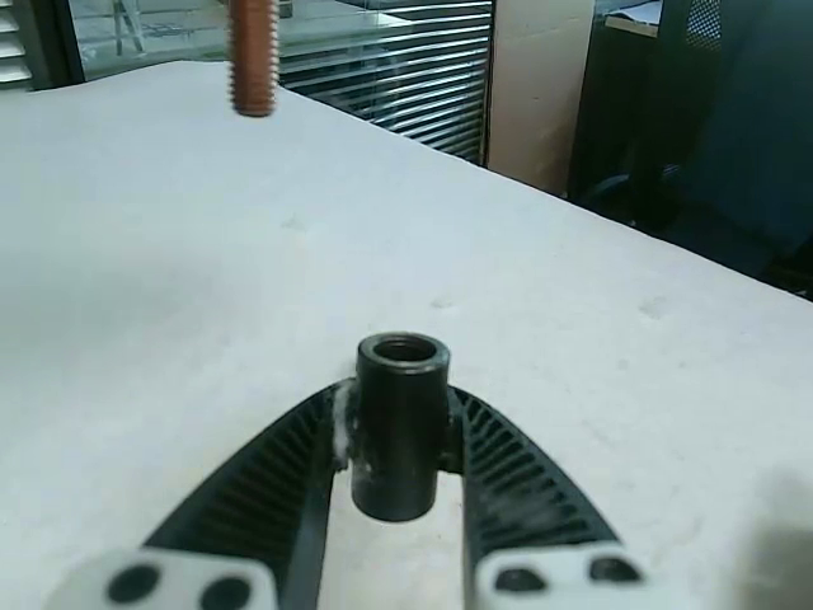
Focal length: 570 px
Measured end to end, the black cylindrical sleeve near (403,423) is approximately 4.2 centimeters.
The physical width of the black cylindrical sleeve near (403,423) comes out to 1.9 centimeters.
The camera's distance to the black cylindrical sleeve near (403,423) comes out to 12.0 centimeters.
